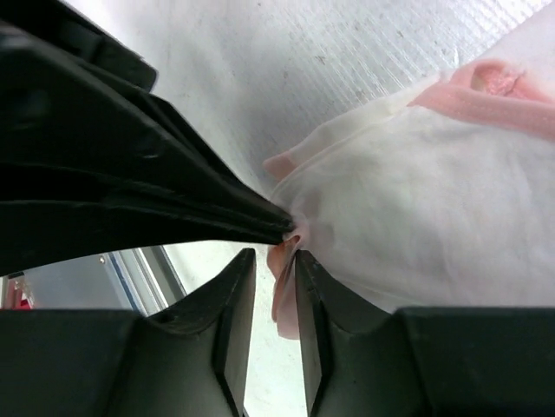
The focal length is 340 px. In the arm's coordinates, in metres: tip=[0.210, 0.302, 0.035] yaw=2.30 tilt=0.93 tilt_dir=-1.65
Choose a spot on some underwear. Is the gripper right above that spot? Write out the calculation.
Underwear: at (419, 195)
Going straight down, the gripper lands at: (306, 235)
Offset right in the image ≈ 0.052 m
Offset up in the image ≈ 0.028 m
Image right, in the arm's axes = (cos(yaw), sin(yaw)) = (cos(2.30), sin(2.30)) = (-0.666, 0.746)
Image up, in the arm's axes = (-sin(yaw), cos(yaw)) = (-0.746, -0.666)
Move = offset right × image right + offset up × image up = 0.052 × (-0.666, 0.746) + 0.028 × (-0.746, -0.666) = (-0.056, 0.020) m
Goal = tip + move = (0.210, 0.302) + (-0.056, 0.020) = (0.154, 0.322) m
Distance to move = √((-0.056)² + 0.020²) = 0.059 m
Lined up (within 0.02 m)? 0.059 ≥ 0.02, so no
